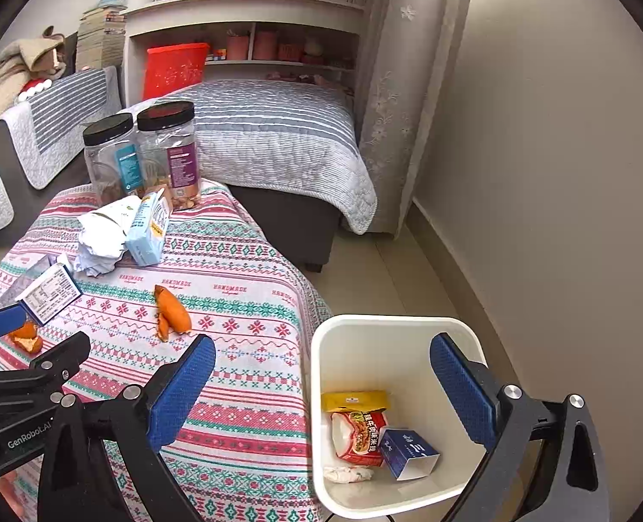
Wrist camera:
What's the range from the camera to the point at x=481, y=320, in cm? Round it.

about 58 cm

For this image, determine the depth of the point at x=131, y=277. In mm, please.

about 281 mm

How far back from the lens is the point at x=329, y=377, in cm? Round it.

about 40 cm

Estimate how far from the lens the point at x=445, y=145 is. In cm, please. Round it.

about 70 cm

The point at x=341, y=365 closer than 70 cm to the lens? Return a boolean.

true

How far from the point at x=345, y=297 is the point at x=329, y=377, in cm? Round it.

about 28 cm

